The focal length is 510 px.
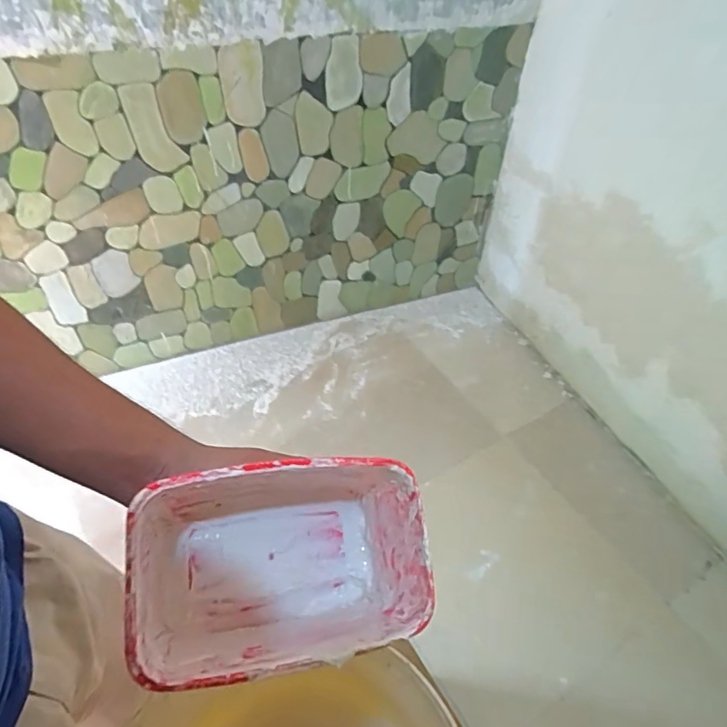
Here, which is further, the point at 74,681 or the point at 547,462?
the point at 547,462

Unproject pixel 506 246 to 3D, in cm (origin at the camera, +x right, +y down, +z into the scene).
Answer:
(55.6, -45.5, 198.3)

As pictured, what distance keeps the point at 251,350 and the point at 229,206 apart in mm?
550

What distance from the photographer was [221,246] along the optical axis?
1.632 metres

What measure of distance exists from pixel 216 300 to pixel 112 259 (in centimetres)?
35.1

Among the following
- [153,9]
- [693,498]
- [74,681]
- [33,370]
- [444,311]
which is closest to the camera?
[33,370]

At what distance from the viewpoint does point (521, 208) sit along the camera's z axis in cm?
188.4

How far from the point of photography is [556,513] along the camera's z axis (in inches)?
57.99

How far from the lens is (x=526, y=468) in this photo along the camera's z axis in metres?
1.564

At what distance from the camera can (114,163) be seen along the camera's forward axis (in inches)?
52.73

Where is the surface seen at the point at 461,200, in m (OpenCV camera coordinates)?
(0.371, -0.616, 1.937)

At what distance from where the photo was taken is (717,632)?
4.068 feet

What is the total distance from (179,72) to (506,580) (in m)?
1.535

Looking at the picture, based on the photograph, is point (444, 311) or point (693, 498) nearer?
point (693, 498)

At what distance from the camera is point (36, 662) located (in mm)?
442

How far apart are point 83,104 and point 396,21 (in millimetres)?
842

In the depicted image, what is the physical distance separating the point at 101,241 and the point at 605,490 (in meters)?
1.635

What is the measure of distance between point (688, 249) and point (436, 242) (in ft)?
2.978

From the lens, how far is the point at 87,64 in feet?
3.822

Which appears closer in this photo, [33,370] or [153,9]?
[33,370]

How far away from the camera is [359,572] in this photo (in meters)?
0.353

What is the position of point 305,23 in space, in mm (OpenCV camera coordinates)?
(-149, -871, 1311)

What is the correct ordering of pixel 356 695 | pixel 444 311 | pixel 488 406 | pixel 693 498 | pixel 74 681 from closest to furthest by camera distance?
pixel 74 681
pixel 356 695
pixel 693 498
pixel 488 406
pixel 444 311
